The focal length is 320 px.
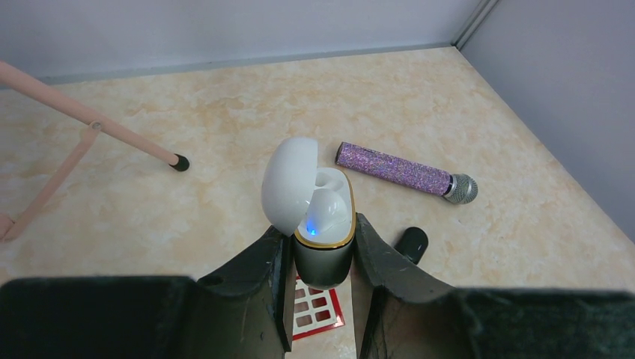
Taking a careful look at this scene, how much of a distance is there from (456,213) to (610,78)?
467mm

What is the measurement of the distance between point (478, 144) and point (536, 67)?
292 millimetres

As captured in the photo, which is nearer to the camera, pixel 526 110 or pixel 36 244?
pixel 36 244

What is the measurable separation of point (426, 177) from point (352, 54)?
0.355 m

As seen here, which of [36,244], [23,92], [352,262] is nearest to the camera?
[352,262]

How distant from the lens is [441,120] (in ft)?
2.173

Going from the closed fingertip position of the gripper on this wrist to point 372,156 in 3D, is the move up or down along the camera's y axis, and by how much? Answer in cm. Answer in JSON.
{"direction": "up", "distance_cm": 5.4}

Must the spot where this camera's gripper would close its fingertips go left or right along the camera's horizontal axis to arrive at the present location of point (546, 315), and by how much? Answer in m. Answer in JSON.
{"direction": "right", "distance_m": 0.023}

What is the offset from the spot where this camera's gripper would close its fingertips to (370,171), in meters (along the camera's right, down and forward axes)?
(0.073, -0.031, 0.351)

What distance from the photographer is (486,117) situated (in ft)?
2.371

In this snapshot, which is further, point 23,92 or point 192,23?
point 192,23

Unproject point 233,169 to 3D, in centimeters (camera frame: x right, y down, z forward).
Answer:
(-12.4, -1.4, 45.0)

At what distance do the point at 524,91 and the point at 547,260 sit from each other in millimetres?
455

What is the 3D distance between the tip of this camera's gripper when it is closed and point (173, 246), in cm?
28.8

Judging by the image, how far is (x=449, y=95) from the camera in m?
0.723

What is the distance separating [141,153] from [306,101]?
0.907 feet

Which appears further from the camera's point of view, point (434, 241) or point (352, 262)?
point (434, 241)

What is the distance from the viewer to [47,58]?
1.432 feet

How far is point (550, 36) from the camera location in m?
0.725

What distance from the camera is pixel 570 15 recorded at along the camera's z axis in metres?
0.685

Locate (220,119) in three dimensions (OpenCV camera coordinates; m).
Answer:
(-0.155, -0.091, 0.489)

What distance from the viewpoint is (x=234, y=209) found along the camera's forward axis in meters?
0.418

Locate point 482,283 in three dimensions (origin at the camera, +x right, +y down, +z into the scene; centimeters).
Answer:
(23.9, 15.5, 48.1)

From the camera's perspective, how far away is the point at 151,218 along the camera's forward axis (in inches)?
14.99

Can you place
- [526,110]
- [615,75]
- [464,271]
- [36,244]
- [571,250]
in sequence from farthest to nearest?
[526,110] → [615,75] → [571,250] → [464,271] → [36,244]

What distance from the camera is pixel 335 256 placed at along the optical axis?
112 millimetres

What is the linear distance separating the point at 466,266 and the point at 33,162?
0.585 m
